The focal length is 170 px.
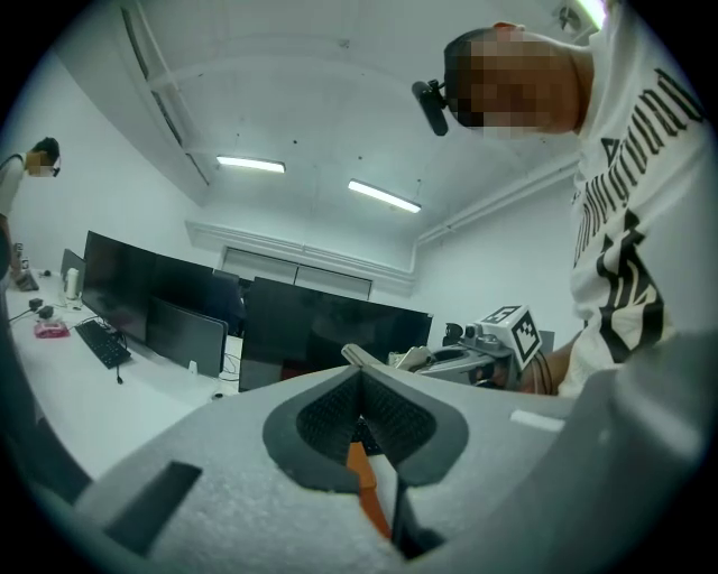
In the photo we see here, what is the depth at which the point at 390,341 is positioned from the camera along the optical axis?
0.555 m

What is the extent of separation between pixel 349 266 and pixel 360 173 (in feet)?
5.811

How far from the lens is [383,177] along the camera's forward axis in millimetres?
2686

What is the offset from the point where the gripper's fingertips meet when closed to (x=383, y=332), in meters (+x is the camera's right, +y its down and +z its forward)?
(0.072, 0.109, 0.438)

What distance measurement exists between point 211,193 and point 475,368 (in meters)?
5.053

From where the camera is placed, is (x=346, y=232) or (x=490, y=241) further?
(x=346, y=232)

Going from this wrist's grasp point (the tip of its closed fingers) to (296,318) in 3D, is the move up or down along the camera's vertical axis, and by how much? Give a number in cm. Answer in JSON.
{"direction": "down", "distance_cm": 4.9}

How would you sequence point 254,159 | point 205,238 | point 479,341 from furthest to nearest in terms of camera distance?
point 205,238 > point 254,159 > point 479,341

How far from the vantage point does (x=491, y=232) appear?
223.2 centimetres

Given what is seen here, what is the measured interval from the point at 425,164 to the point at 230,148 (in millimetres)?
3448

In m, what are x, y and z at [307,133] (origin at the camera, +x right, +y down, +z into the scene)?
(-0.762, -2.243, 1.987)

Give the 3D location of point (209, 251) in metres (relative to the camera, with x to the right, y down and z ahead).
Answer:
(-3.288, -0.707, 2.982)

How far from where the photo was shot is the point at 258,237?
9.634 ft

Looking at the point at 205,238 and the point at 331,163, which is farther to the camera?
the point at 205,238

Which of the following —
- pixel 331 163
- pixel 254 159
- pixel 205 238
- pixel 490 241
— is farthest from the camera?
pixel 205 238

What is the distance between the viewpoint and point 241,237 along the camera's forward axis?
289.4 centimetres

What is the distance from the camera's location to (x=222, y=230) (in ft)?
9.018

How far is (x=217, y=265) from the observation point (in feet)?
9.981

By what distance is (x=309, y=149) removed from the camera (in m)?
2.284

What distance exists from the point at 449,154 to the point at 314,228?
2844mm

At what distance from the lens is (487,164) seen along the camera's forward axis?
180.1 centimetres

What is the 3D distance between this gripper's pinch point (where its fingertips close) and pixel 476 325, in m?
0.200

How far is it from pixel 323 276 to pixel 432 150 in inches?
124.21

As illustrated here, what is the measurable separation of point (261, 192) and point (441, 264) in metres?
4.203

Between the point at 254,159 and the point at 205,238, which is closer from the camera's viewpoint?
the point at 254,159

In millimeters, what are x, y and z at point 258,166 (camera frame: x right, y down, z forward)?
(-1491, -1747, 2005)

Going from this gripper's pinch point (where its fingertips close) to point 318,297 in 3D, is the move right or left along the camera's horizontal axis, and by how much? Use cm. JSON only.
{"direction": "left", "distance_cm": 12.8}
